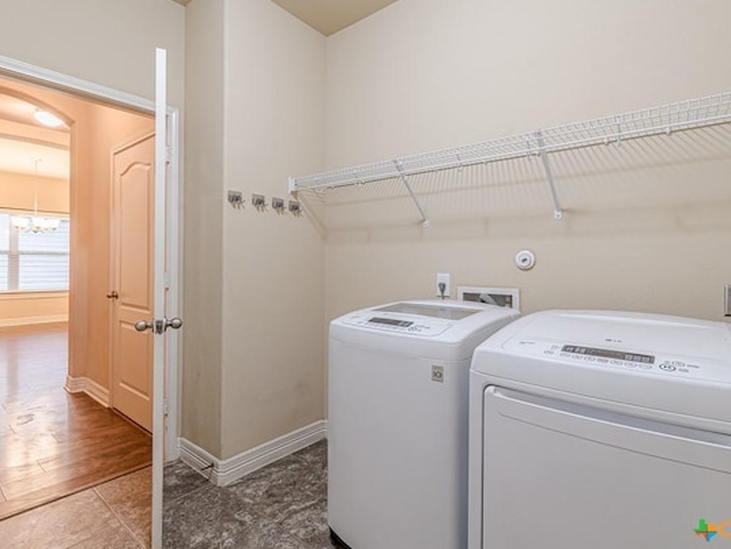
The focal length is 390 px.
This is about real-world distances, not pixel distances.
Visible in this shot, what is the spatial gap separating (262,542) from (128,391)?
6.03ft

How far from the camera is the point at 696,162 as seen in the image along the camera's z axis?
55.5 inches

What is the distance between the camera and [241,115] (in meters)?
2.16

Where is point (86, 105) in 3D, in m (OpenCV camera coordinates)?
(-2.47, -1.50, 3.49)

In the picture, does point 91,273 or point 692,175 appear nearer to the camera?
point 692,175

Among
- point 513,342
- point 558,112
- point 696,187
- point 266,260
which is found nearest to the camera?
point 513,342

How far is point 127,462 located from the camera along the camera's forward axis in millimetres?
2348

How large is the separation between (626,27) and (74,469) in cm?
349

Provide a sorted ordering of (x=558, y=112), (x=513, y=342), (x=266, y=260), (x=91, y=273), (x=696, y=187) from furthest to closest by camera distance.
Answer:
1. (x=91, y=273)
2. (x=266, y=260)
3. (x=558, y=112)
4. (x=696, y=187)
5. (x=513, y=342)

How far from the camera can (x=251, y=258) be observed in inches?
87.9

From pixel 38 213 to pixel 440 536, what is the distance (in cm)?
907

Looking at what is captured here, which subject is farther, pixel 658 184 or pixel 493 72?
pixel 493 72

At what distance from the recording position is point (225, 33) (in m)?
2.09

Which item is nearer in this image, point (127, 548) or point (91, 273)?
point (127, 548)

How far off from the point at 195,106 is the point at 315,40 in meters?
0.92

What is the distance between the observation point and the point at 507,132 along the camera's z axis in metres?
1.84

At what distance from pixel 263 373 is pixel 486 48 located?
2.13 metres

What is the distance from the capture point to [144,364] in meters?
2.73

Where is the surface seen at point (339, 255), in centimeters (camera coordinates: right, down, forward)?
(-17, -13, 261)

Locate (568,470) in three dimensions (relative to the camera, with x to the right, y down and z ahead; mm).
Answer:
(504, 485, 961)

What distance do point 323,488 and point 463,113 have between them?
209 cm

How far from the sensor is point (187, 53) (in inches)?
92.8

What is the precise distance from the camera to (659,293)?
149 centimetres
